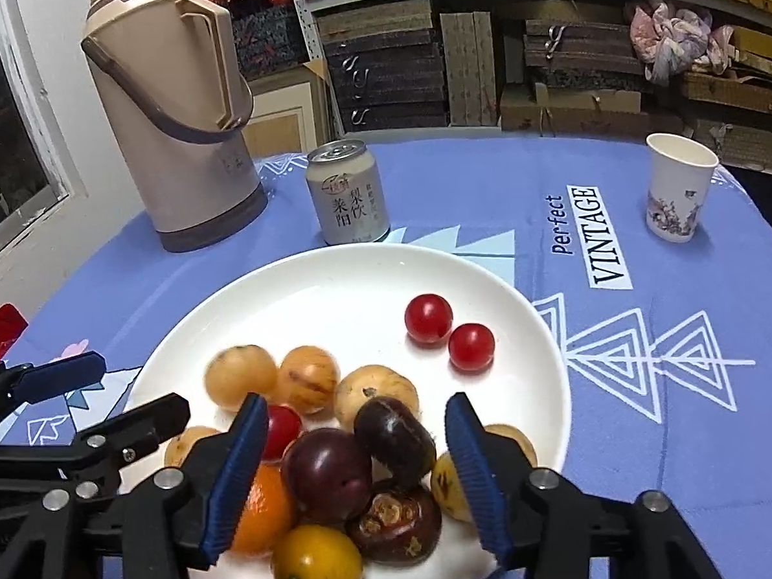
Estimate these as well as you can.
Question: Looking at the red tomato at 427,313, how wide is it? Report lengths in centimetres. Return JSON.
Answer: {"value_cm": 2.9}

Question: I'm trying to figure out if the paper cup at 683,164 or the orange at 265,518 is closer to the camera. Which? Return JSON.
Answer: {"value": "orange"}

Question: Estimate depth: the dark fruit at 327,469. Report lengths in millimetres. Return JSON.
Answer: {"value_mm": 141}

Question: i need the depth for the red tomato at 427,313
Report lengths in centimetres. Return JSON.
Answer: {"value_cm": 23.5}

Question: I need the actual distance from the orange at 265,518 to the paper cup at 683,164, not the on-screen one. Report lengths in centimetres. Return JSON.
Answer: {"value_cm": 36.9}

